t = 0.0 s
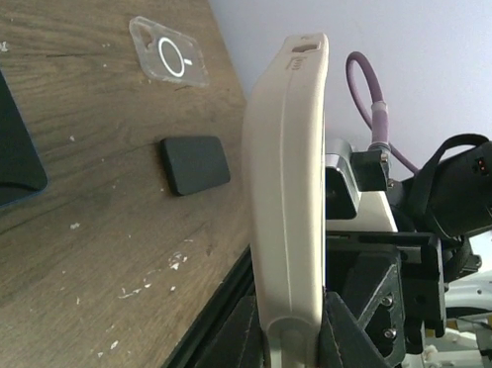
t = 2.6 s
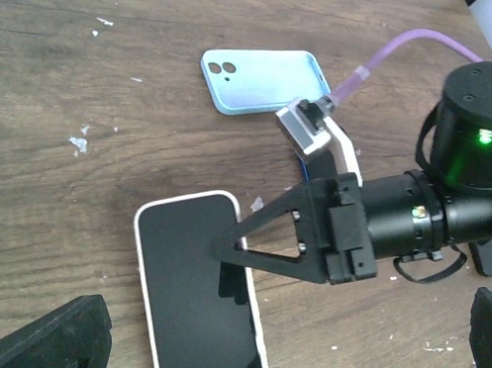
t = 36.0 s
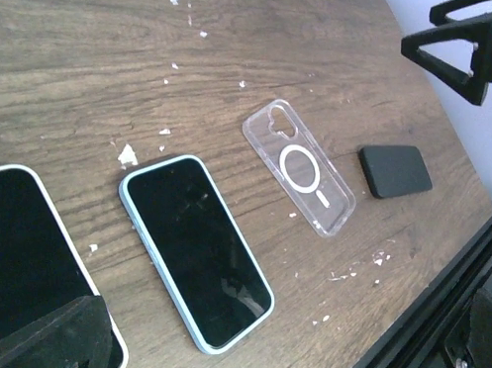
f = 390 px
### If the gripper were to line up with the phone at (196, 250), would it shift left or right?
left

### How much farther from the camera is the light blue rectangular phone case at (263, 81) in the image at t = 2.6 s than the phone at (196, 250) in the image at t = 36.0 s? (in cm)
14 centimetres

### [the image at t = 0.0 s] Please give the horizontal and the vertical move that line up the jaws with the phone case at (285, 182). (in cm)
left: 0 centimetres, up: 4 centimetres

